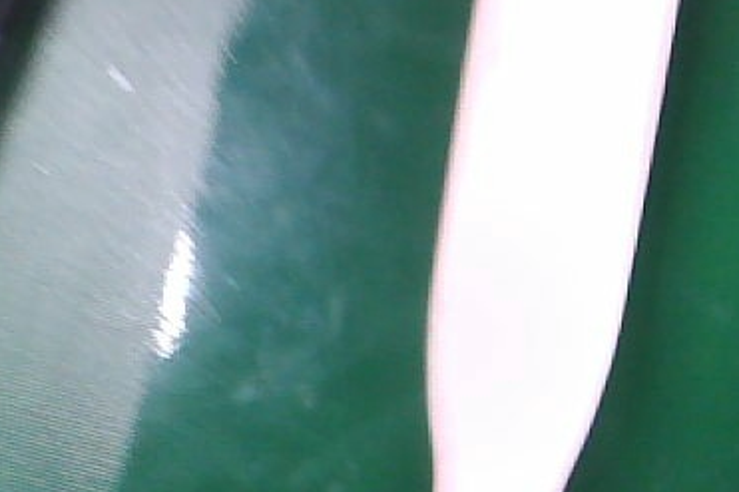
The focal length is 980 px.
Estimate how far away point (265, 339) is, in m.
0.250
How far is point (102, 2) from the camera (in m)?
0.251
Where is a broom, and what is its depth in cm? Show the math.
Location: (560, 188)
Edges: (426, 346), (607, 376)
Size in pixels = sqrt((607 - 426)**2 + (376 - 346)**2) = 183 px
True size ~ 3.7 cm
Depth = focal length * true size / size in pixels = 980 * 3.7 / 183 = 19.8 cm
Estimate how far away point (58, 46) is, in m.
0.251
